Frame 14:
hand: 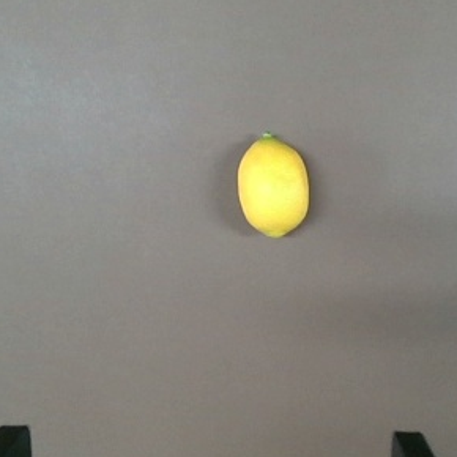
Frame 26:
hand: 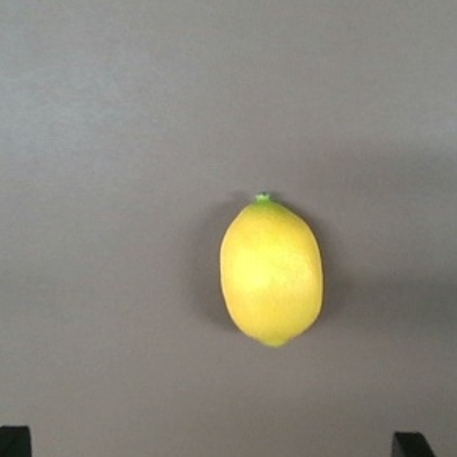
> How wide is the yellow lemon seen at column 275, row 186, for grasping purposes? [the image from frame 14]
6.3 centimeters, roughly.
